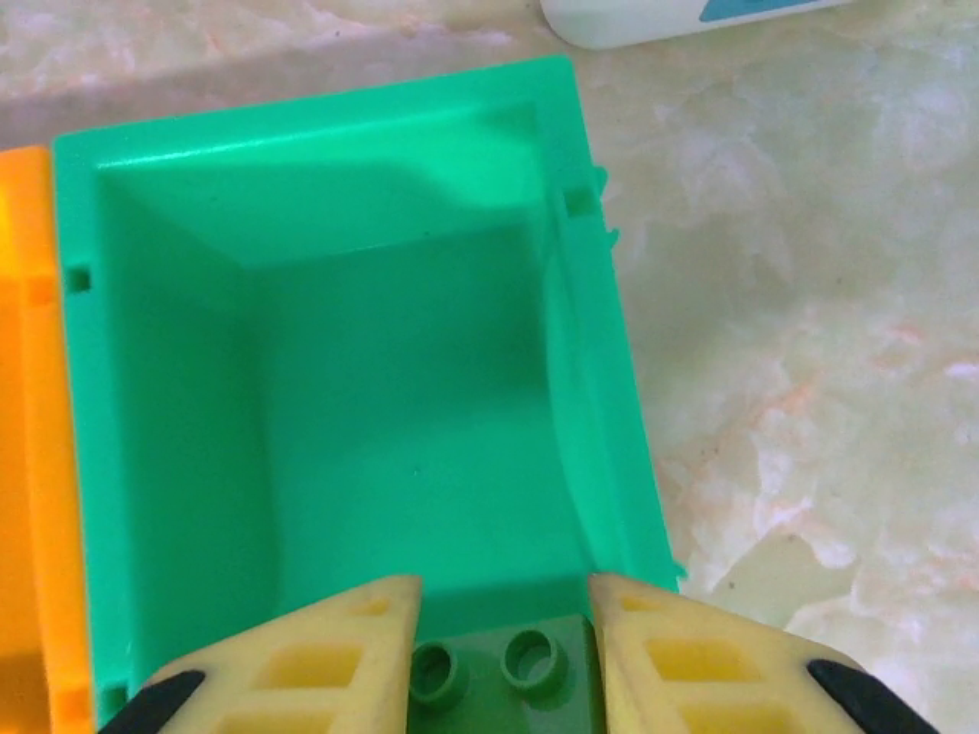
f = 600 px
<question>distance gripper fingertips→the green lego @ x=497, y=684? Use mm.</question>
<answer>16</answer>
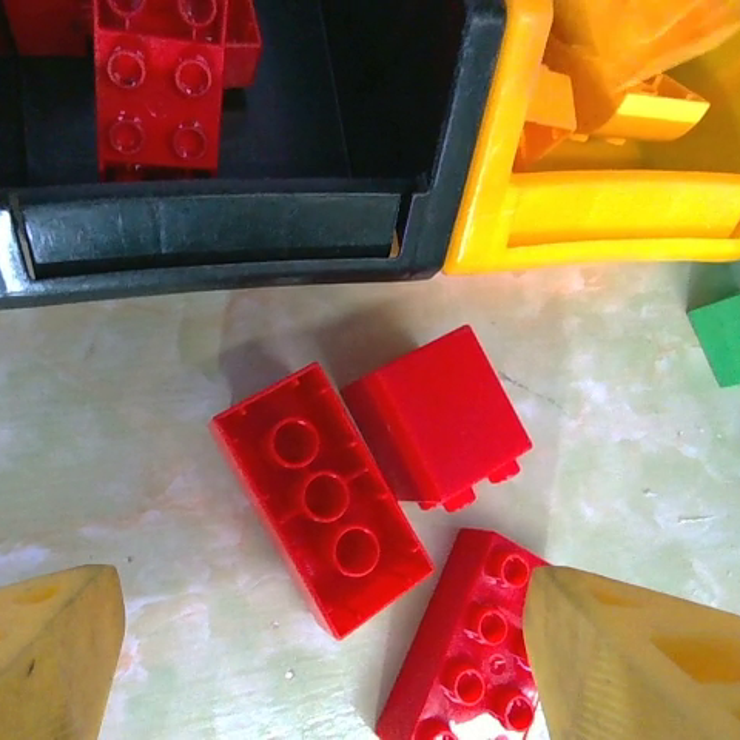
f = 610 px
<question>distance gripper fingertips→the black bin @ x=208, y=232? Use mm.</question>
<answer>84</answer>
